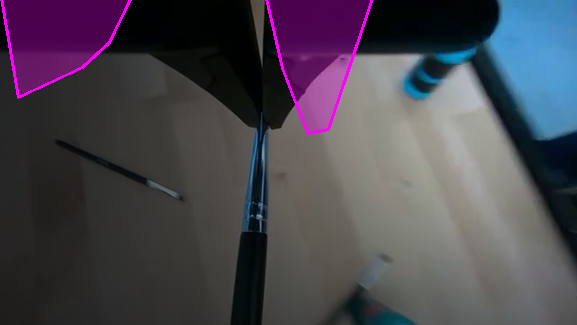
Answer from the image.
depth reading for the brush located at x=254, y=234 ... 3.4 inches
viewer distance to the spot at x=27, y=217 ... 10.5 inches
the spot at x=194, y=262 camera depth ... 10.3 inches
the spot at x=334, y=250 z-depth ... 10.6 inches
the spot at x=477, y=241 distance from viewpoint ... 10.8 inches
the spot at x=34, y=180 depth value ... 10.9 inches
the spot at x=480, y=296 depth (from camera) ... 10.3 inches
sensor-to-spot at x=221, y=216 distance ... 10.8 inches
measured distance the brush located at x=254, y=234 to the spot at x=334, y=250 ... 7.8 inches
